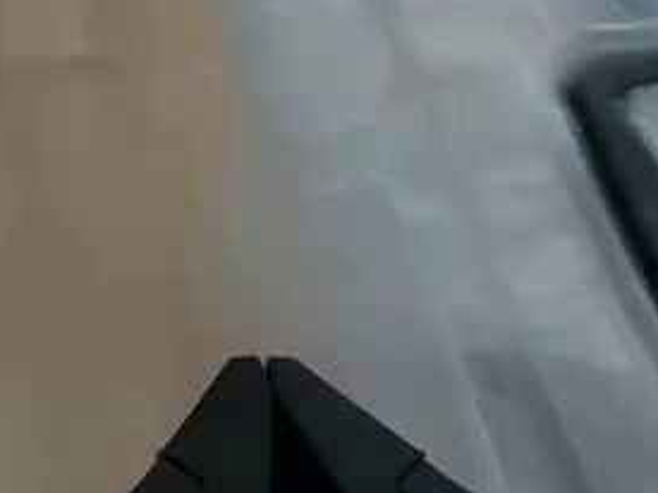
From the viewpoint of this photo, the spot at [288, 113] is 35.0 centimetres away.
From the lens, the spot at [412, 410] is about 28.6 centimetres away.
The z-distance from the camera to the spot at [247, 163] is 32.6 centimetres.
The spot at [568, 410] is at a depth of 31.0 centimetres.
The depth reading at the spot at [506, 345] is 31.7 centimetres.
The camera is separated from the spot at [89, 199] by 28.9 centimetres.
